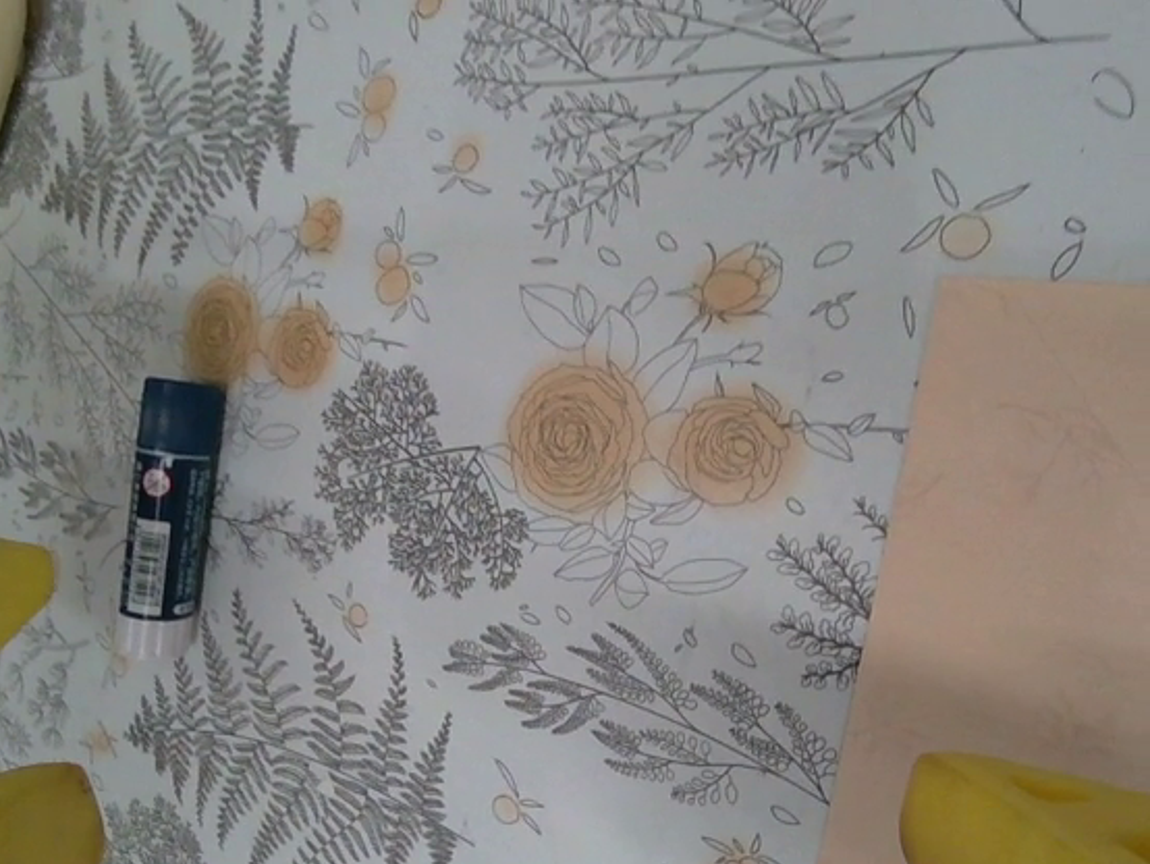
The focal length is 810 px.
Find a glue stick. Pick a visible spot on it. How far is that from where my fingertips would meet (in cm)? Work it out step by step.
Where the fingertips would meet: at (502, 800), depth ≈ 9.3 cm
Glue stick: at (179, 439), depth ≈ 27.1 cm
Forward = object depth - fingertip depth = 27.1 - 9.3 = 17.8 cm
Right of the fingertips ≈ -10.6 cm
Down from the fingertips ≈ -5.3 cm
Straight-line distance = sqrt(forward^2 + right^2 + down^2) = sqrt(17.8^2 + (-10.6)^2 + (-5.3)^2) = 21.4 cm
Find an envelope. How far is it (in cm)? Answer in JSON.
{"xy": [1009, 632], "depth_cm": 16.1}
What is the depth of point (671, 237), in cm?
20.0
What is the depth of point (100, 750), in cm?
32.7
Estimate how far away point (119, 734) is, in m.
0.320
